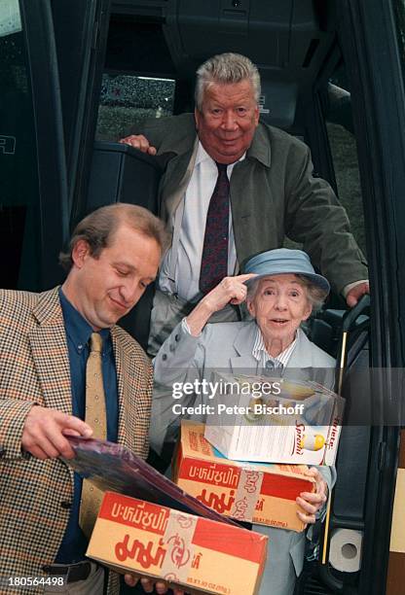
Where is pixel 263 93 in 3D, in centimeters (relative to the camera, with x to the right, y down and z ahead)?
(18, -61, 342)

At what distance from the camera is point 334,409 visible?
2.64 meters

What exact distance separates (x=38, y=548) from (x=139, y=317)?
0.73 metres

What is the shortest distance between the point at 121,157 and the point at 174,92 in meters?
0.55

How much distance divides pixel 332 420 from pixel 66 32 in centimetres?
124

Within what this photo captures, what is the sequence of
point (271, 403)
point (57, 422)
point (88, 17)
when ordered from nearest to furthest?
point (57, 422)
point (271, 403)
point (88, 17)

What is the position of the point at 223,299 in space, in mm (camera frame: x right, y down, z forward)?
(51, 6, 2789)

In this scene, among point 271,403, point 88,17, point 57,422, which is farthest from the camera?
point 88,17

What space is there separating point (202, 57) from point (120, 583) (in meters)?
1.57

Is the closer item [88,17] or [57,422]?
[57,422]

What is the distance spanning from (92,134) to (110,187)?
0.15m

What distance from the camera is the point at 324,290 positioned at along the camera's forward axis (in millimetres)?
2863

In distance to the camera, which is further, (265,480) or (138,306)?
(138,306)

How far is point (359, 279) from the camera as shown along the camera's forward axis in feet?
9.61

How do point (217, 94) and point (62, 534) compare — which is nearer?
point (62, 534)

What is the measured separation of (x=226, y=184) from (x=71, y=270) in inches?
23.9

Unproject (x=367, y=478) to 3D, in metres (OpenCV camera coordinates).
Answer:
(0.38, 0.42, 2.66)

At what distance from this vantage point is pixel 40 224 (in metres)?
2.87

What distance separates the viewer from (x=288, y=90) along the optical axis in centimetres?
348

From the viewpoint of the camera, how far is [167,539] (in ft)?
7.37

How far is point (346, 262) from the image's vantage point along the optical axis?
2.98m

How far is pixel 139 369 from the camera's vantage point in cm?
270

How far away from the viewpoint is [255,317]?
2.85 m
